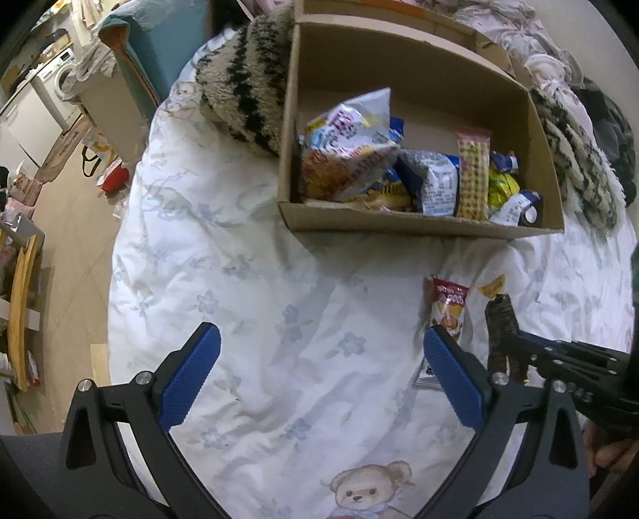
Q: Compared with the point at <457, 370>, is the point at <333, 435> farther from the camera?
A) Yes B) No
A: A
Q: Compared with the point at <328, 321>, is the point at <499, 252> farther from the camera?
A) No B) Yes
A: B
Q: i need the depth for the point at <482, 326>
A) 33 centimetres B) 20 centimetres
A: B
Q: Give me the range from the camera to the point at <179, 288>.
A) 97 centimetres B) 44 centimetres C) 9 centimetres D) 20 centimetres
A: D
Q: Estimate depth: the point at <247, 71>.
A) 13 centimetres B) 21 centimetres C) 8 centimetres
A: B
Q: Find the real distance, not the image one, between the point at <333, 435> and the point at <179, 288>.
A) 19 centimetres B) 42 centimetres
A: A
